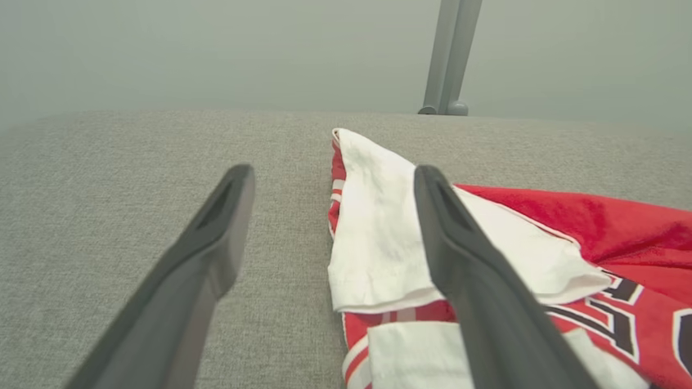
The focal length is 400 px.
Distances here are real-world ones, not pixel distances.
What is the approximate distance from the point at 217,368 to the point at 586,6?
0.774m

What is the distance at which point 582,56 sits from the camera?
719 millimetres

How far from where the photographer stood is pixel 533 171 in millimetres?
343

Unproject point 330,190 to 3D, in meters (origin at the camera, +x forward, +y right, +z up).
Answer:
(0.302, -0.011, 0.004)

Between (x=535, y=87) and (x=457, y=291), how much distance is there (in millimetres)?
779

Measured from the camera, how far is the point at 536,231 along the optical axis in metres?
0.221

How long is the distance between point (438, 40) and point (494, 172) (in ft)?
1.394

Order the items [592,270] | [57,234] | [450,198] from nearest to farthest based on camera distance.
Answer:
[450,198] < [592,270] < [57,234]

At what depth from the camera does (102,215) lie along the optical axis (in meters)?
0.268

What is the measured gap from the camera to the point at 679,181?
1.133 feet

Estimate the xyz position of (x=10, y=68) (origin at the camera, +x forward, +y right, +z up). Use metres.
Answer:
(0.648, -0.599, 0.224)

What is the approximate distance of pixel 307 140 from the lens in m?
0.361

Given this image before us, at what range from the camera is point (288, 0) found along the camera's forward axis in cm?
61.6

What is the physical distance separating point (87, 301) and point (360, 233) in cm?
15.4

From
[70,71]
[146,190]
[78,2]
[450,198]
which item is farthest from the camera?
[70,71]

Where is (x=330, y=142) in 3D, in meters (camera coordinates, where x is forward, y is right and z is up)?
(0.361, -0.014, 0.048)

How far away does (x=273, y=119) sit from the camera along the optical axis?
0.398m

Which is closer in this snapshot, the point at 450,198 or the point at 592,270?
the point at 450,198

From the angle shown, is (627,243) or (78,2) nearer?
(627,243)

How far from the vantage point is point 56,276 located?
22.6 cm

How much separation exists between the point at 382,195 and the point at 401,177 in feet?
0.048

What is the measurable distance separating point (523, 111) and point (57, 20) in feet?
2.792

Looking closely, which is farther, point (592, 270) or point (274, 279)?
point (274, 279)
